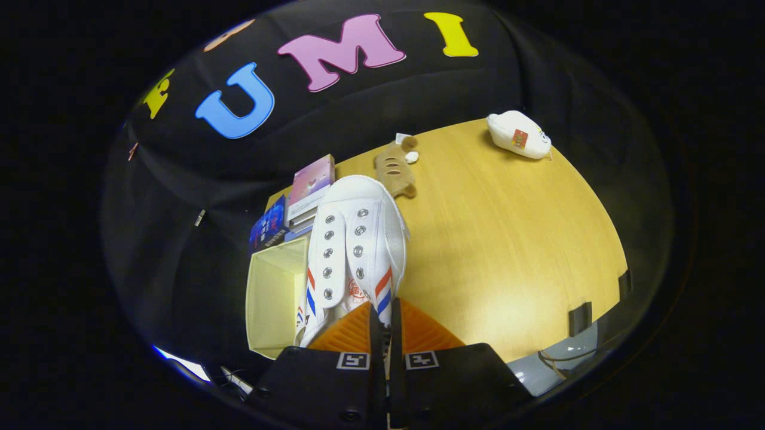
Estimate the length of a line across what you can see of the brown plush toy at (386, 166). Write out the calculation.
Actual span ≈ 9.7 cm
Opposite edges: (374, 166), (409, 167)
Span in pixels = √((409 − 374)² + (167 − 166)²) = 35 px
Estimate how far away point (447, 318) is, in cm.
31.8
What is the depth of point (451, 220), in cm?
42.9
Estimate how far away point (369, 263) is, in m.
0.134
